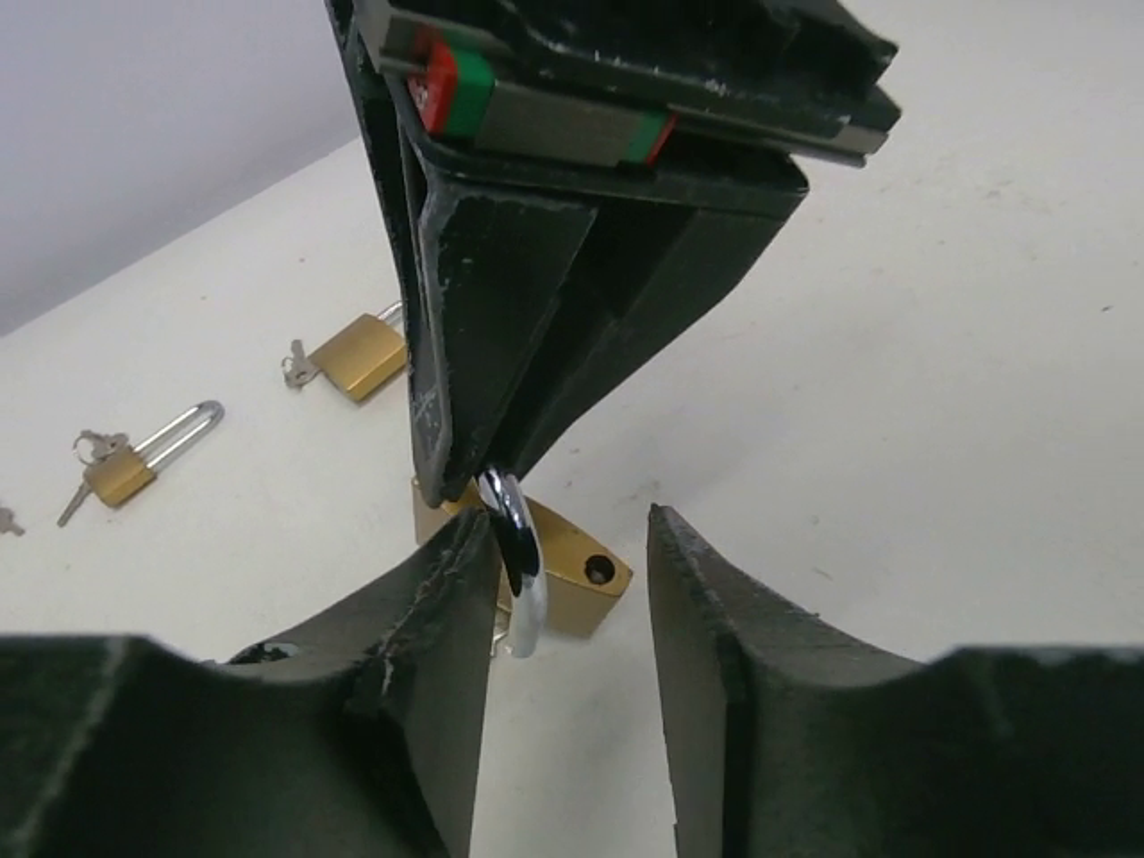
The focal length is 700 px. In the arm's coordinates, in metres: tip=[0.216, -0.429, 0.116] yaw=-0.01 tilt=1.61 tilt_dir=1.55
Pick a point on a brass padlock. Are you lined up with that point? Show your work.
Brass padlock: pixel (590, 580)
Where the gripper would land, going straight down: (573, 520)
Error right in the picture: about -0.006 m, ignoring height (the point only appears right of the landing spot because of the viewpoint)
Error up in the picture: about 0.010 m, ignoring height (the point only appears below the landing spot because of the viewpoint)
Picture right, in the arm's axes = (cos(yaw), sin(yaw)) = (cos(-0.01), sin(-0.01)) = (1.000, -0.010)
Picture up, in the arm's axes = (-sin(yaw), cos(yaw)) = (0.010, 1.000)
Move = error right * picture right + error up * picture up = -0.006 * (1.000, -0.010) + 0.010 * (0.010, 1.000) = (-0.006, 0.010) m
Target = tip + move = (0.216, -0.429) + (-0.006, 0.010) = (0.210, -0.419) m
Length of the move = sqrt((-0.006)^2 + 0.010^2) = 0.012 m
Lined up (within 0.02 m)? 0.012 < 0.02, so yes
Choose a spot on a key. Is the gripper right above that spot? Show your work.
Key: pixel (9, 526)
Where the gripper would land, going straight down: (573, 520)
Error right in the picture: about -0.340 m
Error up in the picture: about 0.122 m
Picture right, in the arm's axes = (cos(yaw), sin(yaw)) = (cos(-0.01), sin(-0.01)) = (1.000, -0.010)
Picture up, in the arm's axes = (-sin(yaw), cos(yaw)) = (0.010, 1.000)
Move = error right * picture right + error up * picture up = -0.340 * (1.000, -0.010) + 0.122 * (0.010, 1.000) = (-0.339, 0.125) m
Target = tip + move = (0.216, -0.429) + (-0.339, 0.125) = (-0.123, -0.304) m
Length of the move = sqrt((-0.339)^2 + 0.125^2) = 0.361 m
Lined up (within 0.02 m)? 0.361 >= 0.02, so no
